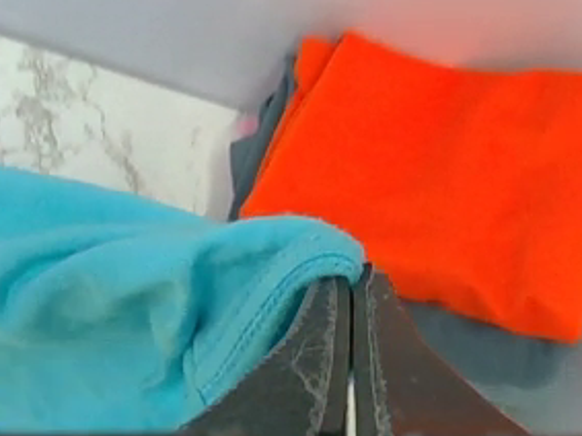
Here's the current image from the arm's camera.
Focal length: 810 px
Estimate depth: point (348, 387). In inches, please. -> Around 3.7 in.
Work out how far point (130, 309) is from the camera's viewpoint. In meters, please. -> Around 0.182 m.
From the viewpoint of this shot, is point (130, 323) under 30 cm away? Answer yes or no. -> Yes.
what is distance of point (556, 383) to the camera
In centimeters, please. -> Around 59.4 cm.
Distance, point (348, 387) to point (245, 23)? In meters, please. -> Around 0.510 m.
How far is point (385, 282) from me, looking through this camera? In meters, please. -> Around 0.137 m.
